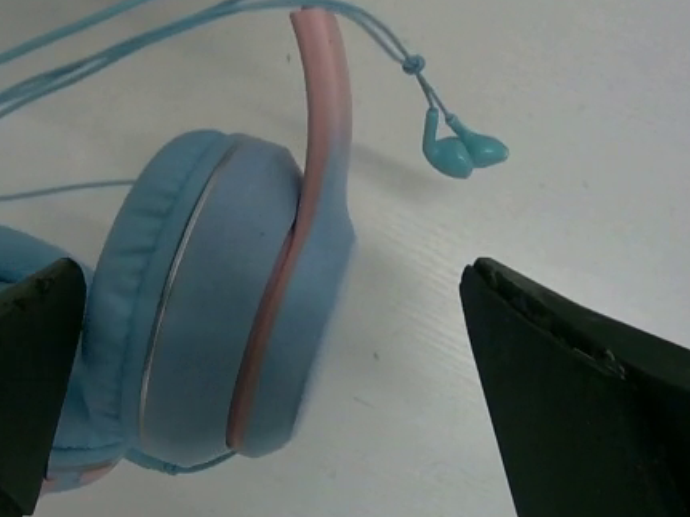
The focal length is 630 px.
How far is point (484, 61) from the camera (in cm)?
37.6
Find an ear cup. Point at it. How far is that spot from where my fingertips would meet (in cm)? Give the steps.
Where the fingertips would meet: pixel (271, 271), depth ~ 14.9 cm
Ear cup: pixel (138, 255), depth ~ 13.0 cm
Ahead = object depth - fingertip depth = 13.0 - 14.9 = -1.9 cm
Right of the fingertips ~ -2.7 cm
Down from the fingertips ~ -0.6 cm
Straight-line distance = sqrt(ahead**2 + right**2 + down**2) = sqrt((-1.9)**2 + (-2.7)**2 + (-0.6)**2) = 3.4 cm
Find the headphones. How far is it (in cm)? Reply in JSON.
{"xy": [216, 279], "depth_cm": 13.1}
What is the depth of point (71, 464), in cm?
15.5
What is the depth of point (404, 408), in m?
0.352
